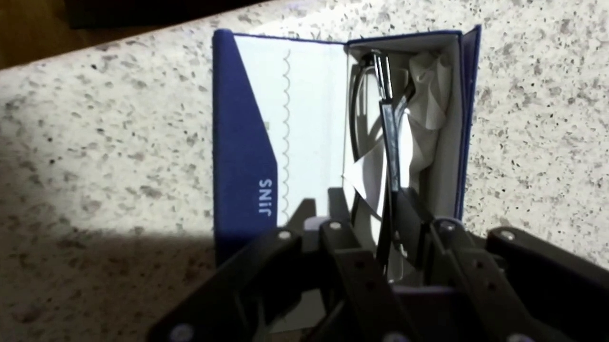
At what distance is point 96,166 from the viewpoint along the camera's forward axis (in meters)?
0.175

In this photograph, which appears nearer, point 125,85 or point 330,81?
point 125,85

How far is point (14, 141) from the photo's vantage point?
164mm

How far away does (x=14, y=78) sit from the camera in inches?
6.25

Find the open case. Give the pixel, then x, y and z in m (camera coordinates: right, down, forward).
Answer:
(242, 156), at (-0.035, -0.008, 0.189)

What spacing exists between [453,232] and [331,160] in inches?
3.68

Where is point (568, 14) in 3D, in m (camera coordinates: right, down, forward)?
(0.173, -0.105, 0.232)

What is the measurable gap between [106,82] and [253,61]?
0.072 m

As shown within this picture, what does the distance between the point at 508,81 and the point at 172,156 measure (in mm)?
212

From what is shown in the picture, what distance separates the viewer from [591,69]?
0.798 feet

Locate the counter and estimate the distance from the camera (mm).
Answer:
(547,118), 240 mm

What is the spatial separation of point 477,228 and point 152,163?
211mm

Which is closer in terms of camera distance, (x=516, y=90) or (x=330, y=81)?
(x=330, y=81)

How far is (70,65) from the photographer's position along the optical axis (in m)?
0.163

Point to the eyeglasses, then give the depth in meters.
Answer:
(390, 137), 0.189 meters

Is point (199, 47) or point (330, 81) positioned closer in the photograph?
point (199, 47)

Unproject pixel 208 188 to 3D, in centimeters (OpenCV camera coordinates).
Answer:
(-5.5, 1.0, 19.1)

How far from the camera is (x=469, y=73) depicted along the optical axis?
15.9cm

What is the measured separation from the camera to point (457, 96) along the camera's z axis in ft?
0.548

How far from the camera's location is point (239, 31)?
180 mm
